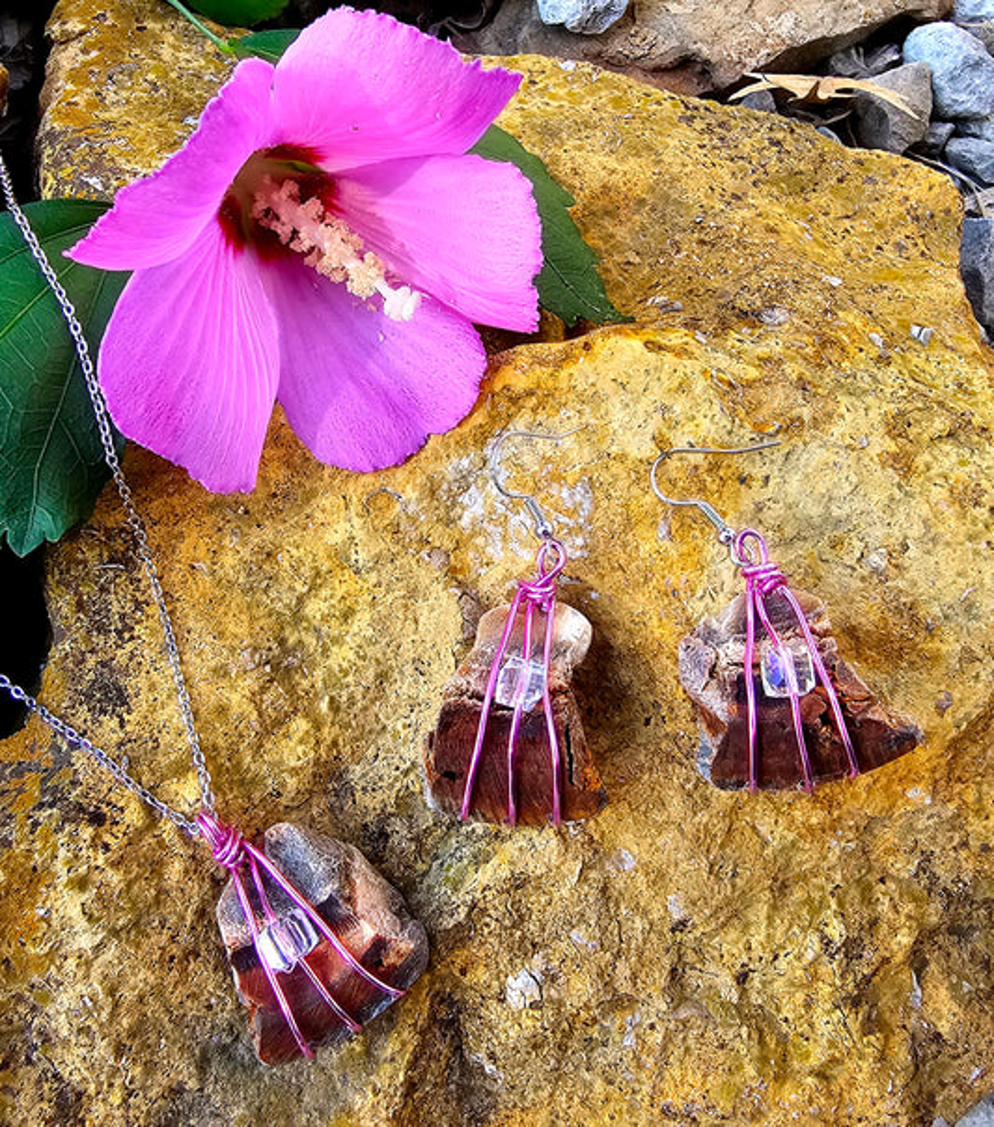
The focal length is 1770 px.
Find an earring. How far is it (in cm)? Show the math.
Pixel: (517, 700)
Opposite edges: (510, 823), (543, 435)
Size in pixels = √((543 − 510)² + (823 − 435)²) = 389 px
Real size ≈ 6.0 cm
Distance = focal length × real size ÷ size in pixels = 1770 × 6.0 ÷ 389 = 27.3 cm
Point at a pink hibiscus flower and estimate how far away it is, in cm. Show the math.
Pixel: (319, 256)
Opposite edges: (155, 450), (480, 66)
Size in pixels = √((480 − 155)² + (450 − 66)²) = 503 px
Real size ≈ 7.8 cm
Distance = focal length × real size ÷ size in pixels = 1770 × 7.8 ÷ 503 = 27.4 cm
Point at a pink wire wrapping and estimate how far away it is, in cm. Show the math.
Pixel: (545, 605)
Opposite edges: (508, 818), (545, 538)
Size in pixels = √((545 − 508)² + (818 − 538)²) = 282 px
Real size ≈ 4.5 cm
Distance = focal length × real size ÷ size in pixels = 1770 × 4.5 ÷ 282 = 28.2 cm
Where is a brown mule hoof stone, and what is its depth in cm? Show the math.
Pixel: (774, 709)
Opposite edges: (681, 652), (896, 758)
Size in pixels = √((896 − 681)² + (758 − 652)²) = 240 px
Real size ≈ 3.7 cm
Distance = focal length × real size ÷ size in pixels = 1770 × 3.7 ÷ 240 = 27.3 cm
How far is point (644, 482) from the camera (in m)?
0.29
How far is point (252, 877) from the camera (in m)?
0.28
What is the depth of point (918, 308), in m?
0.32
